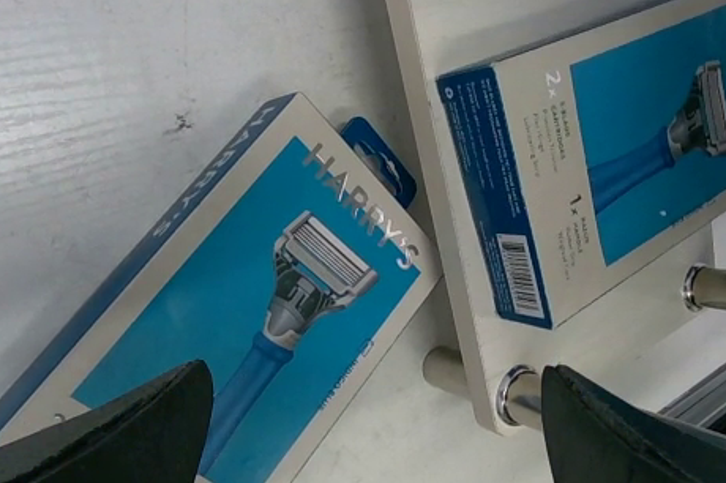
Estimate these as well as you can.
Please indicate whether the robot's gripper is to the left or right of the blue-and-white box at x=284, y=272 in the image. Right.
Will moving the gripper forward by 8 inches undershoot the blue-and-white box at x=284, y=272 at the fingertips? Reply YES or NO. NO.
